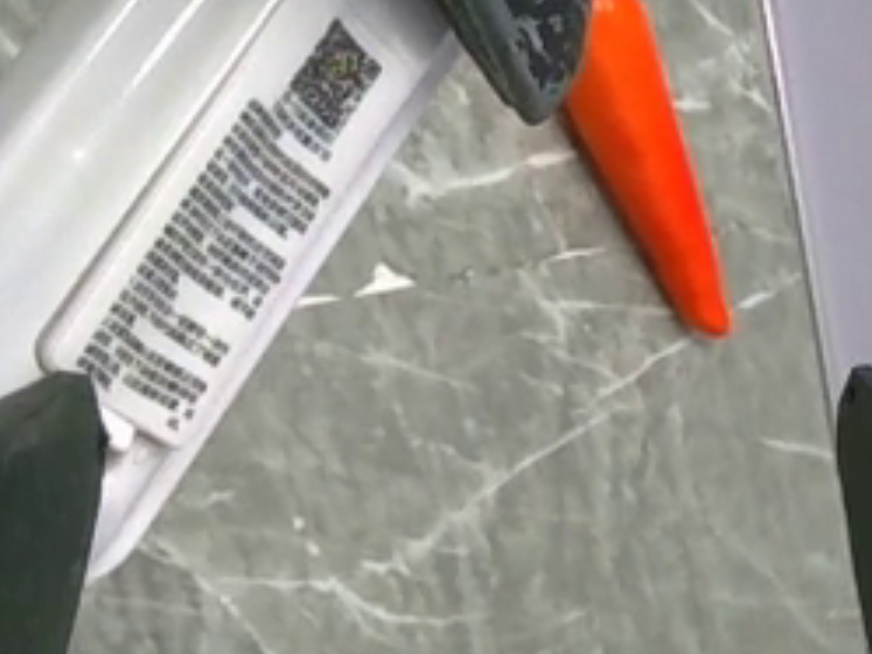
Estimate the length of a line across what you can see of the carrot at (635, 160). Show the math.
True size ~ 3.7 cm
Opposite edges: (597, 172), (684, 146)
Apparent size = sqrt((684 - 597)**2 + (172 - 146)**2) = 91 px
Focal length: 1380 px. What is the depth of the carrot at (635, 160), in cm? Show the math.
Depth = focal length * true size / apparent size = 1380 * 3.7 / 91 = 56.1 cm
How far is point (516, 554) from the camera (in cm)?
51.5
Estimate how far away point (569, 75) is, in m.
0.191
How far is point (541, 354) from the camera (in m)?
0.541
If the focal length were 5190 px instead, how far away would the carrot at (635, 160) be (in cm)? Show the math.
Depth = focal length * true size / apparent size = 5190 * 3.7 / 91 = 211.0 cm
